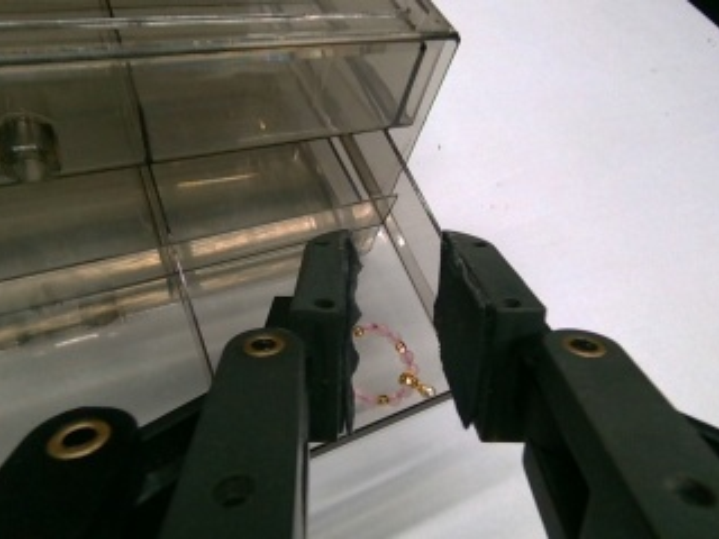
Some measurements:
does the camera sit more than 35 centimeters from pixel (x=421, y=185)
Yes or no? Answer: no
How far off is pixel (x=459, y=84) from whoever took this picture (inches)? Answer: 10.9 inches
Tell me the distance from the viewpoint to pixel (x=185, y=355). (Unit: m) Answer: 0.172 meters
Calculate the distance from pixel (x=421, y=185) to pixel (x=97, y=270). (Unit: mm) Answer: 141 millimeters
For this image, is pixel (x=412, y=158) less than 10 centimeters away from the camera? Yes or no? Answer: no
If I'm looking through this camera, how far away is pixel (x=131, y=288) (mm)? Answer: 170 millimeters
